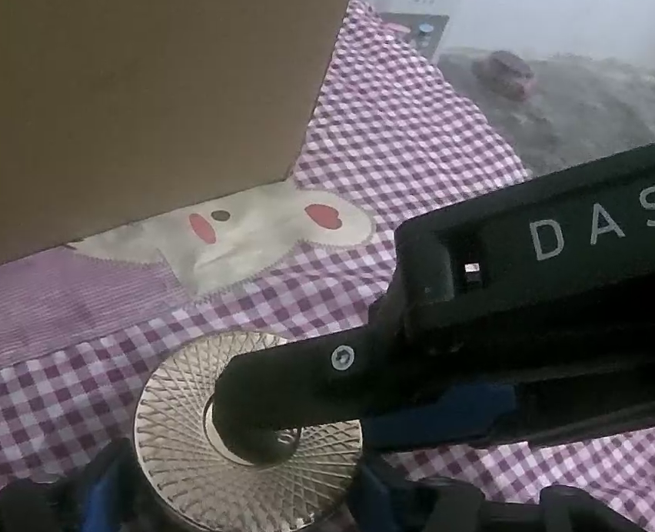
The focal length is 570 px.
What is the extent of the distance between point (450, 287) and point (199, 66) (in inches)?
5.10

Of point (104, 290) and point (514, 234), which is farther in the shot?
point (104, 290)

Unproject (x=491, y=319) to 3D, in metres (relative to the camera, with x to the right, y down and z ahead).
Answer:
(0.022, 0.007, 0.076)

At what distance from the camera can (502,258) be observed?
3.08 inches

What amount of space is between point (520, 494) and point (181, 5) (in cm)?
19.4

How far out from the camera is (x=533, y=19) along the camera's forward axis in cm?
155.3

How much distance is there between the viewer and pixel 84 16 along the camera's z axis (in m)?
0.135

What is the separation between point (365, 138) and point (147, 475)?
21.9cm

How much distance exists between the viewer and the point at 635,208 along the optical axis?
0.228 feet

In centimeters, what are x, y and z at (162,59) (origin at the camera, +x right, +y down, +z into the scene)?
(-4.8, -6.4, 16.3)

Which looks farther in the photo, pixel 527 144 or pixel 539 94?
pixel 539 94

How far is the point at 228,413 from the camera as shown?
0.120 metres

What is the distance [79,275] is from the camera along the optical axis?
19.3 centimetres

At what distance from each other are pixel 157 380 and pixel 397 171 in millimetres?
187

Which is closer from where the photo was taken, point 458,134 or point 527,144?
point 458,134

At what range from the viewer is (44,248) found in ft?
0.636

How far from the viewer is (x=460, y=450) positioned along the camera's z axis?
0.192 metres
